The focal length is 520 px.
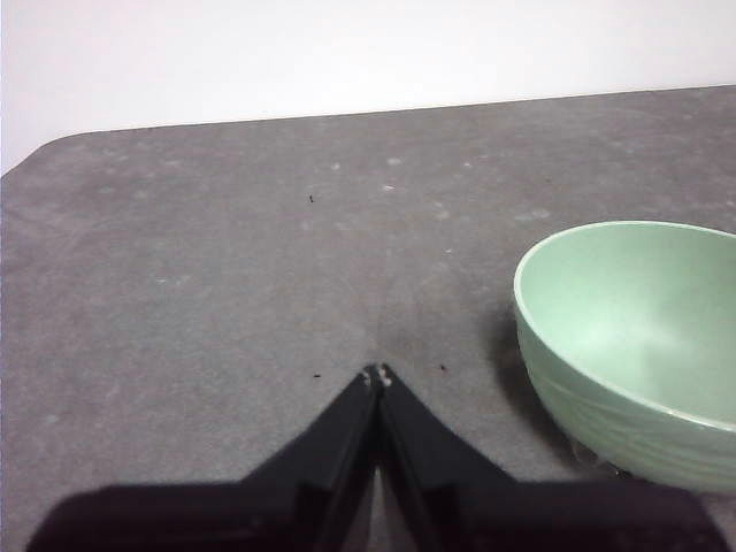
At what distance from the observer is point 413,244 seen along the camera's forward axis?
0.441 m

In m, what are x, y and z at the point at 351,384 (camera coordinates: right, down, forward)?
(-0.006, 0.025, 0.118)

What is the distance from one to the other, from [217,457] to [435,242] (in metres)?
0.251

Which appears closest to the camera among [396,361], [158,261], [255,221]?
[396,361]

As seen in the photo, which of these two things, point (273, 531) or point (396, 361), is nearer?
point (273, 531)

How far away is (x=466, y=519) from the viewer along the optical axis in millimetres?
53

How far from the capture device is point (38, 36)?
2.239 feet

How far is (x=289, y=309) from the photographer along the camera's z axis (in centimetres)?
37.0

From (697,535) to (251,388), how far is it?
278 mm

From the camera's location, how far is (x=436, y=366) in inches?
12.46

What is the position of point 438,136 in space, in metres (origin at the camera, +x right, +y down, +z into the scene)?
(0.080, -0.182, 0.677)

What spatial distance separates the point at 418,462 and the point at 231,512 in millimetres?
38

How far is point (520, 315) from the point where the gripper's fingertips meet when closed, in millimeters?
123

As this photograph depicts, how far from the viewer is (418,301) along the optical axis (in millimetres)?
372

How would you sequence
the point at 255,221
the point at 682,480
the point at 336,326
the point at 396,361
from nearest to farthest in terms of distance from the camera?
1. the point at 682,480
2. the point at 396,361
3. the point at 336,326
4. the point at 255,221

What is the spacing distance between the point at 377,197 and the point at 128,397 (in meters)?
0.303

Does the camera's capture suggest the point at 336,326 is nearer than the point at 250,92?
Yes

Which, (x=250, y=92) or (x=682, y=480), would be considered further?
(x=250, y=92)

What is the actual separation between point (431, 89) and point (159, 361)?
60.0 centimetres

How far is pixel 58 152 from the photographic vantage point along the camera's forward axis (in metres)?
0.685

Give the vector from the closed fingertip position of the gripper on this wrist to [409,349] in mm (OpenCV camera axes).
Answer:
(21, 19, 197)

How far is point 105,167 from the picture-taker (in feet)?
2.063

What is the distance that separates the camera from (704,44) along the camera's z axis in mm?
784

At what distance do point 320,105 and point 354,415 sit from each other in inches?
28.81

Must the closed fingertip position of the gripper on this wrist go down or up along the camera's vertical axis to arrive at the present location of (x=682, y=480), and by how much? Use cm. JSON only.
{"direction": "down", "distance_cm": 5.0}

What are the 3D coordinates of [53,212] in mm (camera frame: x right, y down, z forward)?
(-324, -65, 526)

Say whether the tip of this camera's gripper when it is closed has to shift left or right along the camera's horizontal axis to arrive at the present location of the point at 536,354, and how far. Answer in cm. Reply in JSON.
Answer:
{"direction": "right", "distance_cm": 7.0}
